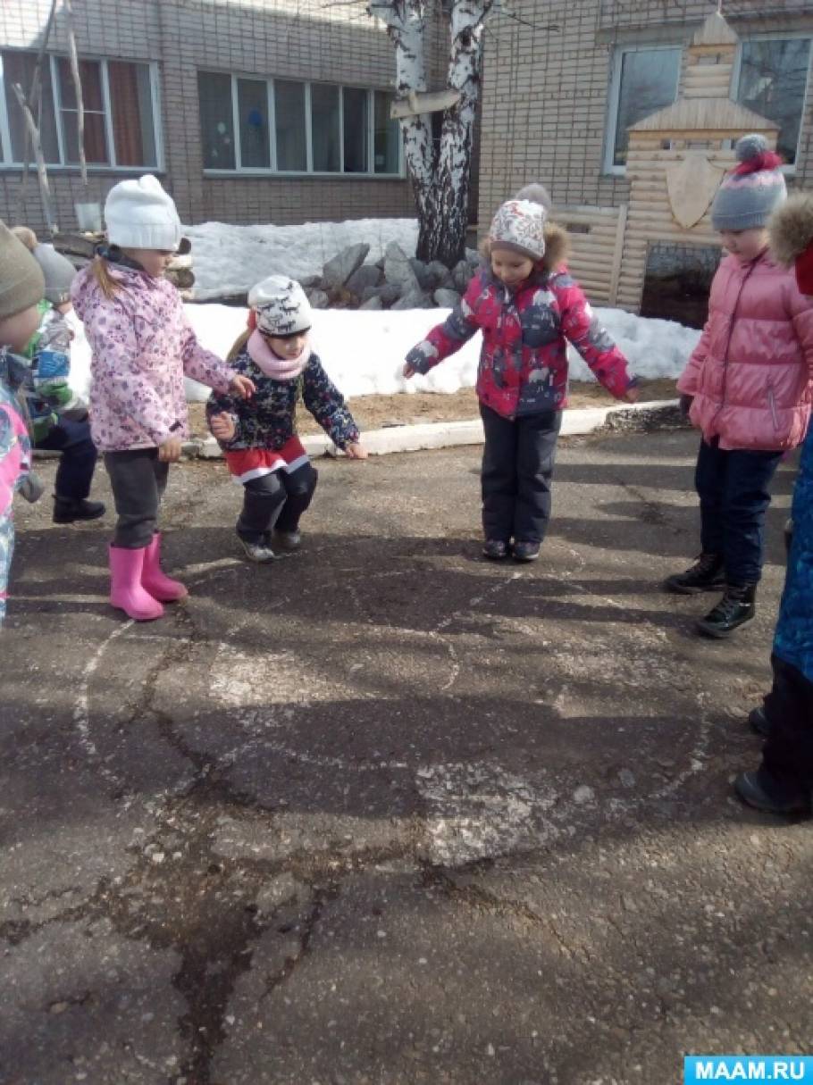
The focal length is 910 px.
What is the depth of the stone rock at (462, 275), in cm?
1061.7
